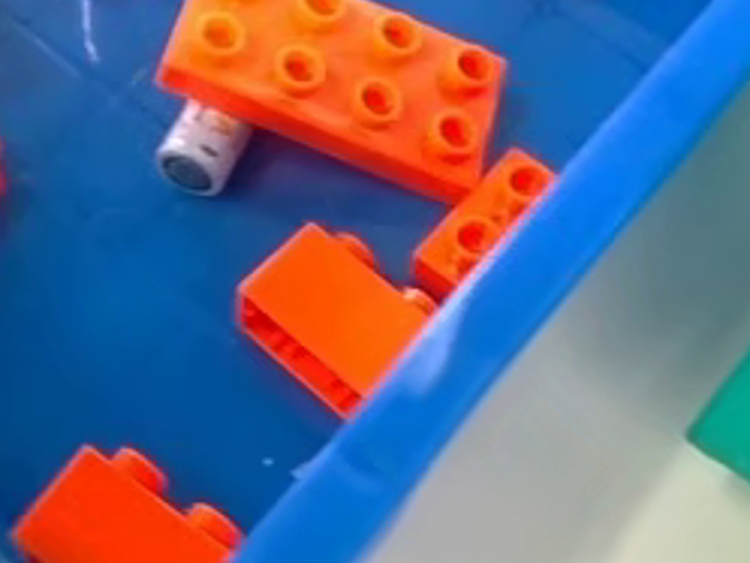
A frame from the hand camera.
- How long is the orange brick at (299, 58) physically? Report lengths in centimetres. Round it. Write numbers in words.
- six centimetres
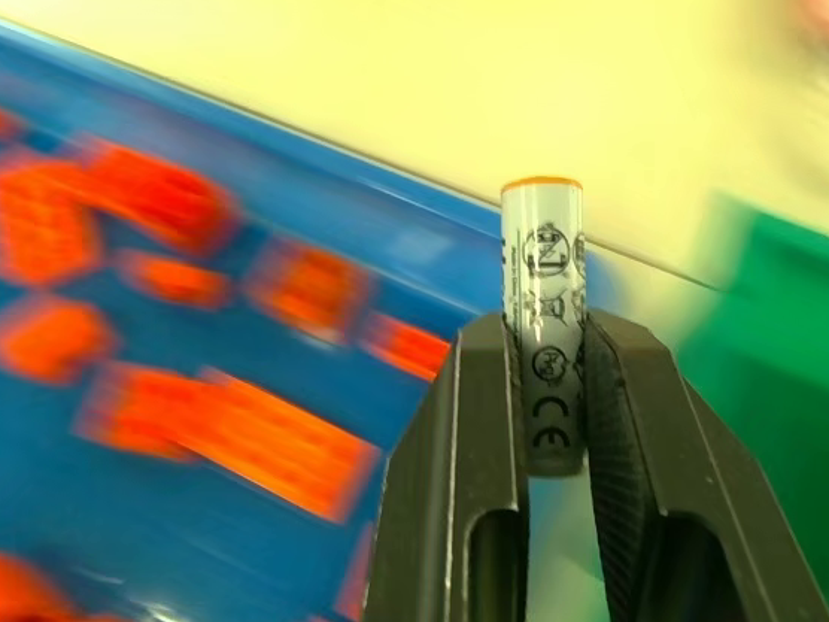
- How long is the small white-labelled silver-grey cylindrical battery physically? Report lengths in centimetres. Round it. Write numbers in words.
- five centimetres
